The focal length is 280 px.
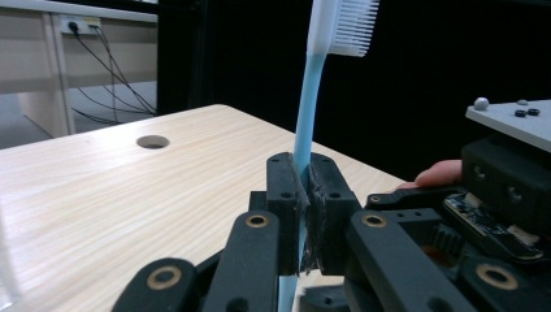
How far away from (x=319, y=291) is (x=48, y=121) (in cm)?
189.4

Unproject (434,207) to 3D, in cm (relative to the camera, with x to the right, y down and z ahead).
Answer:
(9.8, 3.1, 17.3)

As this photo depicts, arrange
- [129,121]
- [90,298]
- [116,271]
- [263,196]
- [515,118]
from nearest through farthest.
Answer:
[263,196]
[515,118]
[90,298]
[116,271]
[129,121]

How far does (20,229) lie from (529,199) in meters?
0.379

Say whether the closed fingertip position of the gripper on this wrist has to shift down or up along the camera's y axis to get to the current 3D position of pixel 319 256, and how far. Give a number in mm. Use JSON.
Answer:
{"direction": "down", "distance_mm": 22}

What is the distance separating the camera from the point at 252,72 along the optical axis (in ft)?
4.149

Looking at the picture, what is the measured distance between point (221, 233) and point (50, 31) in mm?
1442

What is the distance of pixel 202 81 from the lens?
1370mm

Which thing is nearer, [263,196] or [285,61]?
[263,196]

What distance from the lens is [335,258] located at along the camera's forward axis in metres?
0.082

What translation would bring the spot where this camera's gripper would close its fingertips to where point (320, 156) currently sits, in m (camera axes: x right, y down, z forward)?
(0.009, -0.007, 0.001)

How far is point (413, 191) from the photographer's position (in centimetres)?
17.8

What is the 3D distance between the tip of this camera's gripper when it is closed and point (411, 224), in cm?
8.6

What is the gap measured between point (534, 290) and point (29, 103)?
216.3cm

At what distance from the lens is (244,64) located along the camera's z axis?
127.4 centimetres

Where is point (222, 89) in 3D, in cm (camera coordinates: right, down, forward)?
(-26.1, -33.3, 139.7)

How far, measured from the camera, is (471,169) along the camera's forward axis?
0.505ft

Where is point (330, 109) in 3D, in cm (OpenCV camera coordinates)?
(21.4, -18.0, 109.4)

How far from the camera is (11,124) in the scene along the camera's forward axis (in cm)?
159.4

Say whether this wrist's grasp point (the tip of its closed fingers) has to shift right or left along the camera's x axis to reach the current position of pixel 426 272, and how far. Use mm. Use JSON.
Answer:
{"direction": "right", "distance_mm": 20}

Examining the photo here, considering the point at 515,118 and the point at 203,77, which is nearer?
the point at 515,118

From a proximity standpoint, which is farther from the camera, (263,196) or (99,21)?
(99,21)

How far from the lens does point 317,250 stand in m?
0.083

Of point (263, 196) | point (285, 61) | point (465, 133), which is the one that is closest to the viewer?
point (263, 196)

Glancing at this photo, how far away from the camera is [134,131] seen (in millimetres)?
466

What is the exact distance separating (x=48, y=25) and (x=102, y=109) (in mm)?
713

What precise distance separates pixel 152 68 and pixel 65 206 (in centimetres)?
158.5
